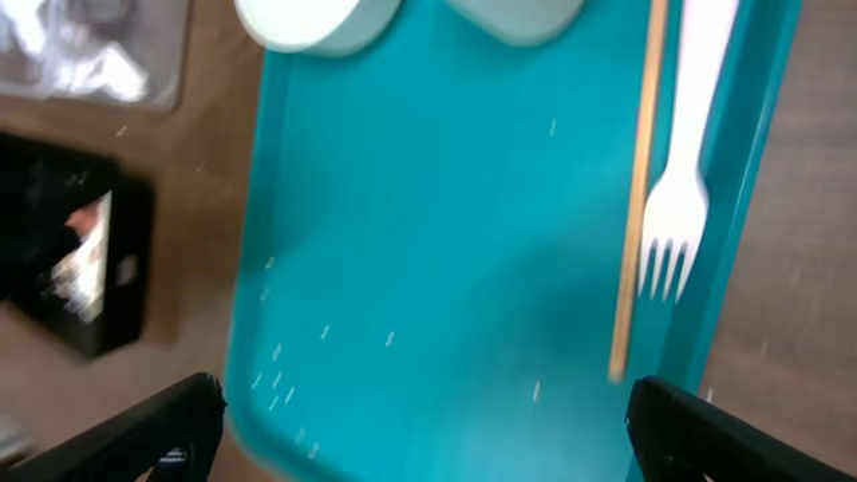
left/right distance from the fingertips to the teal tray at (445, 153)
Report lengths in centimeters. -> 1.1 centimeters to the right
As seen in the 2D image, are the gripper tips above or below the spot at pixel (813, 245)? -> below
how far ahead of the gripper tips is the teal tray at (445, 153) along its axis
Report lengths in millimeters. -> 186 millimeters
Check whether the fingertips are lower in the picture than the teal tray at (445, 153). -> yes
